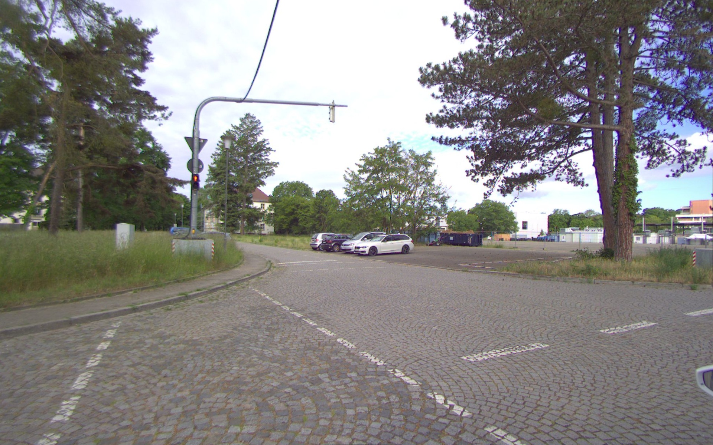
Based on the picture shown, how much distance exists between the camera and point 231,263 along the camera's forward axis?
1478cm

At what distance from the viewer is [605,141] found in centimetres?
1829

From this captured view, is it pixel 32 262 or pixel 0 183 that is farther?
pixel 0 183

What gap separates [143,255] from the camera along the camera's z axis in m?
9.98

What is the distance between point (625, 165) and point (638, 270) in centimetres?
539

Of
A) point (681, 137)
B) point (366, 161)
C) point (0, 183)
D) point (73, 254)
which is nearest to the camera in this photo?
point (73, 254)

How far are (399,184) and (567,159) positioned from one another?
48.6 ft

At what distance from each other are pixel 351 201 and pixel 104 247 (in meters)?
26.4

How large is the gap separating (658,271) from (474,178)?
10.7 meters

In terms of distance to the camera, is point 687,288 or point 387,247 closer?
point 687,288

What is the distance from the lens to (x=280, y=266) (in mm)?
15168

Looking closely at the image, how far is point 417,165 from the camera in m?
38.3

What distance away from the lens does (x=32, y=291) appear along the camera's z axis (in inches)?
278

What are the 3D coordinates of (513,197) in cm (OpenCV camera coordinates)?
(960, -166, 2271)

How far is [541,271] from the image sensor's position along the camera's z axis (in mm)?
13444

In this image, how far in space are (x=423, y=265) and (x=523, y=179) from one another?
9.50 metres

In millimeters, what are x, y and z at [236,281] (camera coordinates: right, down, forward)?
(-3684, 1634, 10975)

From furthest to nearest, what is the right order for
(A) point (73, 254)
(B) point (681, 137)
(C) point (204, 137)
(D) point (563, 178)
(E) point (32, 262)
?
(D) point (563, 178)
(B) point (681, 137)
(C) point (204, 137)
(A) point (73, 254)
(E) point (32, 262)

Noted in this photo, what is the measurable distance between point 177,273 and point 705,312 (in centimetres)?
1259

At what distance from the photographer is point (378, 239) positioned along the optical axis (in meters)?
25.5

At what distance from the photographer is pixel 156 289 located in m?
8.75

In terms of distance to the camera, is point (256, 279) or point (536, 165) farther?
point (536, 165)

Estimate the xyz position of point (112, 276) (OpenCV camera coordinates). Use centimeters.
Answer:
(-593, 117, 878)
